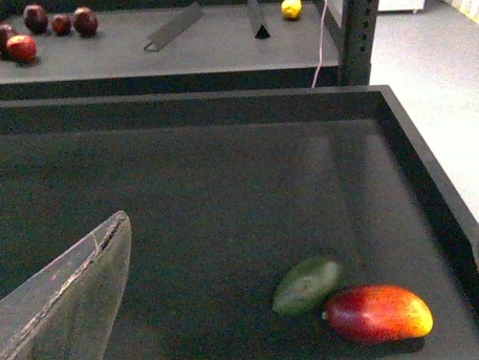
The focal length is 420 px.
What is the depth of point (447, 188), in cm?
62.8
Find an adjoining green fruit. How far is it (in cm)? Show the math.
Position in the image: (307, 283)
Opposite edges: (279, 314), (331, 259)
Span in the image = √((331 − 279)² + (314 − 259)²) = 76 px
Real span ≈ 9.2 cm
Depth = focal length × real span ÷ span in the image = 420 × 9.2 ÷ 76 = 50.8 cm
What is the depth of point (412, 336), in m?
0.465
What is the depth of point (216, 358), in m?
0.471
